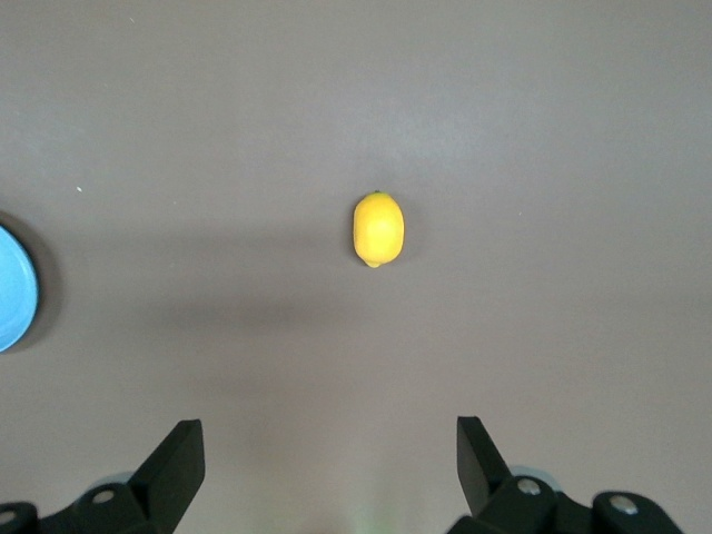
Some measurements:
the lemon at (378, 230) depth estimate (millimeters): 501
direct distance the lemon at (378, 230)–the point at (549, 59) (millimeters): 292
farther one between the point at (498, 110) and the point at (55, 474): point at (55, 474)
